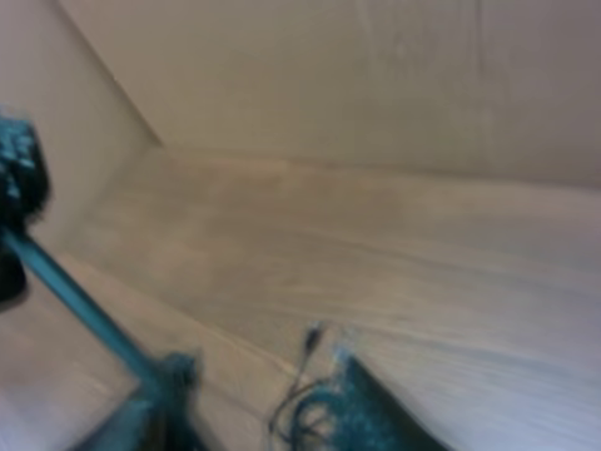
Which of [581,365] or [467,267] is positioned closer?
[581,365]

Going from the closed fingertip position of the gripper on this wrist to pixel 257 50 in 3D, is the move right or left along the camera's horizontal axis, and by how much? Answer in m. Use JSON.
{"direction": "left", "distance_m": 0.065}

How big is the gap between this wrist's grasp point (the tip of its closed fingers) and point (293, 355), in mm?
495

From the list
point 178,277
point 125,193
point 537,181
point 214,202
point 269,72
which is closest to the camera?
point 537,181

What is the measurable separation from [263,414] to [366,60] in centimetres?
50.2

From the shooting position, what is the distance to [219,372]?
1.942 feet

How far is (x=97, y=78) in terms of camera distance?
96.9 cm

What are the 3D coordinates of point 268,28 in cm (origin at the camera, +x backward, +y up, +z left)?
(-61.7, 30.3, 5.0)

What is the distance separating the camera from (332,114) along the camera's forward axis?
2.276 feet

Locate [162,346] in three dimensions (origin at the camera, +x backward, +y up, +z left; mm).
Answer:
(-660, -201, 231)

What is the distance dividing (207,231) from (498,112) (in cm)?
53.7

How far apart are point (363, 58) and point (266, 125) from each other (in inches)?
11.13

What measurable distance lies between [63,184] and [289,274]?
0.670 m

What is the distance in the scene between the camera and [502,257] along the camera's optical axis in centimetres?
55.1

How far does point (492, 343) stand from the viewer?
48.8cm

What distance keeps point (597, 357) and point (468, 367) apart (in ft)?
0.409

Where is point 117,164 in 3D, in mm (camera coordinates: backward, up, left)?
(-1068, 165, 500)

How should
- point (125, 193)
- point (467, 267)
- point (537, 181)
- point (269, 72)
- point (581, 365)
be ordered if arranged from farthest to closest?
point (125, 193), point (269, 72), point (537, 181), point (467, 267), point (581, 365)

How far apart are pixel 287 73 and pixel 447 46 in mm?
261

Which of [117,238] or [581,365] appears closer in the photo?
[581,365]

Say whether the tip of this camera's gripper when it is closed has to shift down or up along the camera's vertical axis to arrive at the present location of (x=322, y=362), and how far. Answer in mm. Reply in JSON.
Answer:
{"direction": "down", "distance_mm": 149}

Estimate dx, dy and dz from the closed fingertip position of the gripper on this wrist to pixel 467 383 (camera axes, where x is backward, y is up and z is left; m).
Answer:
(-0.376, -0.144, -0.194)

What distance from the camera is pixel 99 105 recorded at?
0.990 m

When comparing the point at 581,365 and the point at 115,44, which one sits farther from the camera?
the point at 115,44

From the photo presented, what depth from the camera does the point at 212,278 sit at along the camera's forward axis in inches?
28.23

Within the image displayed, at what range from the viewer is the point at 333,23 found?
0.556 metres

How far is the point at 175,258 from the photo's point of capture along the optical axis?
785mm
